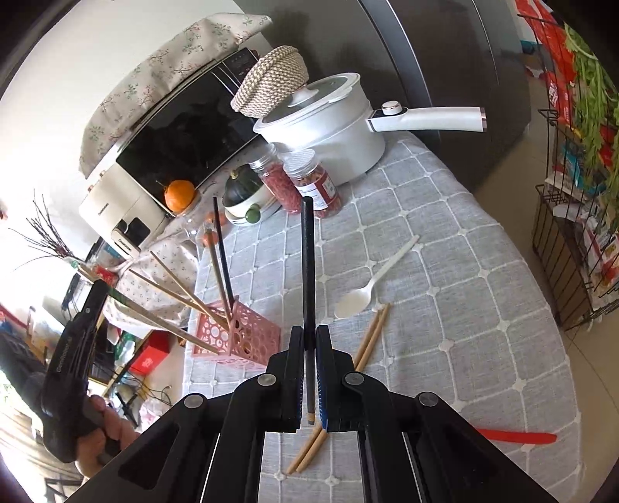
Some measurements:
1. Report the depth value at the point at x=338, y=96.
288 millimetres
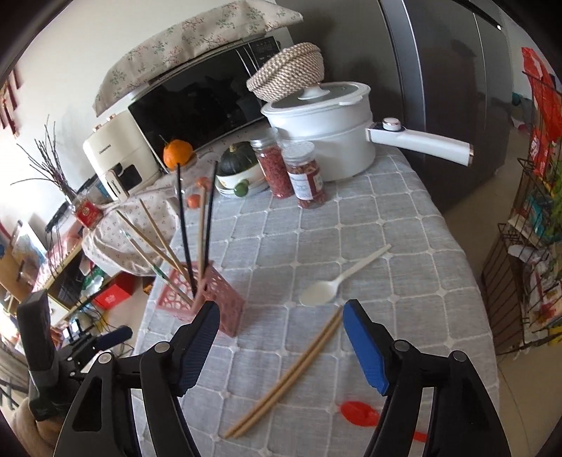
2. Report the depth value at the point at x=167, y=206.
614 millimetres
